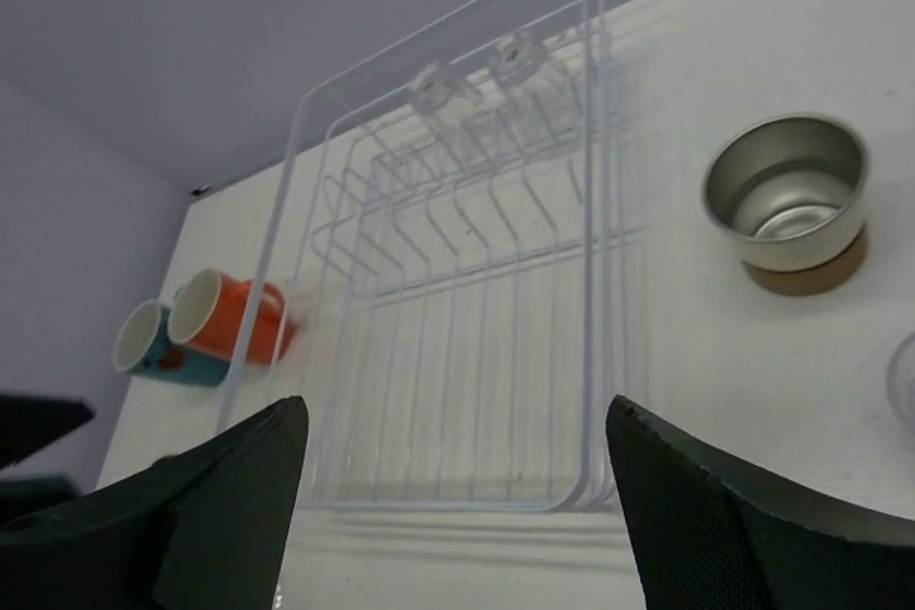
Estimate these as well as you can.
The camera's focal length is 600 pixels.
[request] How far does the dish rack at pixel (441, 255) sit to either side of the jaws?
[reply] 15 millimetres left
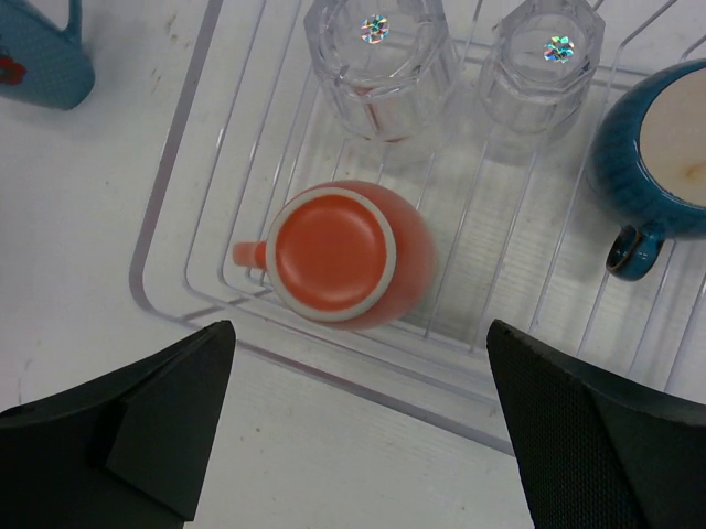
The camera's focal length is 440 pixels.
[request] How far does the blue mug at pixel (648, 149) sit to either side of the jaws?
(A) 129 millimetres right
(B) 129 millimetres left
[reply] A
